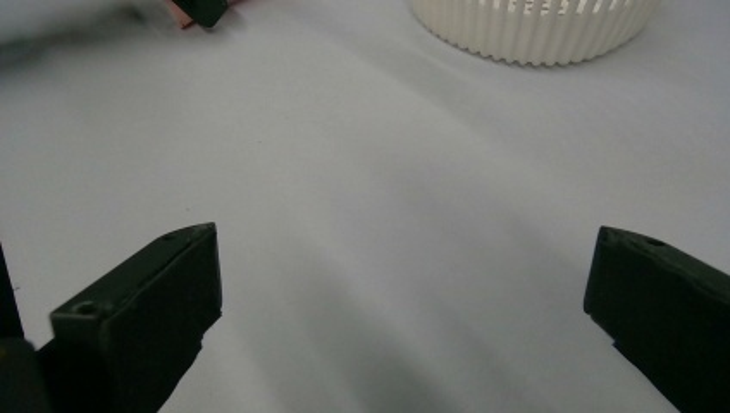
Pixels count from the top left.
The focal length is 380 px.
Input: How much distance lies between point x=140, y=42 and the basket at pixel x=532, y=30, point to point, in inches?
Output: roughly 11.0 inches
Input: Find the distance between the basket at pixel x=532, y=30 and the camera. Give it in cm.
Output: Depth: 18.9 centimeters.
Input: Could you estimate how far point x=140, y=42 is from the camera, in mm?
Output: About 287 millimeters.
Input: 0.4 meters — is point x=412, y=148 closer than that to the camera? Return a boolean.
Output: True
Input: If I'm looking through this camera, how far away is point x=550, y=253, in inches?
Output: 5.8 inches from the camera.
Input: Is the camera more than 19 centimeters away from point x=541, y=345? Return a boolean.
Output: False
